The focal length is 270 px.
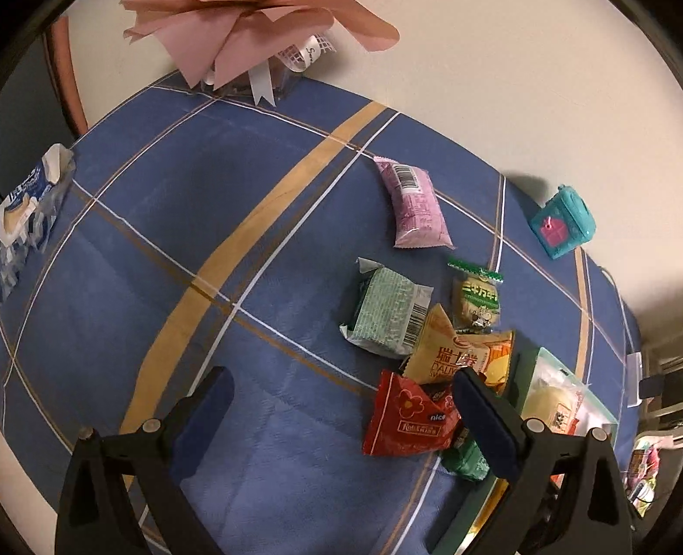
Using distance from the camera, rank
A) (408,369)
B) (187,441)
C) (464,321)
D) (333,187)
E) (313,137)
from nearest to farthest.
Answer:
1. (187,441)
2. (408,369)
3. (464,321)
4. (333,187)
5. (313,137)

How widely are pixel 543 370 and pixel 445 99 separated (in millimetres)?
381

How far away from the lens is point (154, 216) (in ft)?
0.68

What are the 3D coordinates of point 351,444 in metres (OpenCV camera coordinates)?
(0.008, 0.122, 0.168)

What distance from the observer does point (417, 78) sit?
0.31 metres

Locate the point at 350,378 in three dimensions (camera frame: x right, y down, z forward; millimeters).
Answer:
(7, 75, 189)

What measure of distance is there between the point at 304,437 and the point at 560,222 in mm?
399

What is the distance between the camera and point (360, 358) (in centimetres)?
19.7

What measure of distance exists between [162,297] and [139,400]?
0.09 meters

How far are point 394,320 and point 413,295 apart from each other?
0.03 metres

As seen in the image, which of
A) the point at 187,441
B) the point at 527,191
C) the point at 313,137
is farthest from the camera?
the point at 527,191

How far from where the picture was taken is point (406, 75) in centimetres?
31.1

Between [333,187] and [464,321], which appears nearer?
[464,321]

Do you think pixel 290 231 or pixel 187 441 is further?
pixel 290 231

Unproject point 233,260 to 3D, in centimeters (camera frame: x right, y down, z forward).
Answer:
(-8.8, -1.5, 20.7)

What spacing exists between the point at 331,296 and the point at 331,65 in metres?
0.39

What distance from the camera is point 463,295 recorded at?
221mm

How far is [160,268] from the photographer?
0.621ft

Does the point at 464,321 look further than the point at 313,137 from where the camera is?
No

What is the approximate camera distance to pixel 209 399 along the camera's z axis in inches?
3.11

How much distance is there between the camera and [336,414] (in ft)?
0.58

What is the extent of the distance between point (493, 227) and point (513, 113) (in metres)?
0.19

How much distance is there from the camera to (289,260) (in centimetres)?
21.8
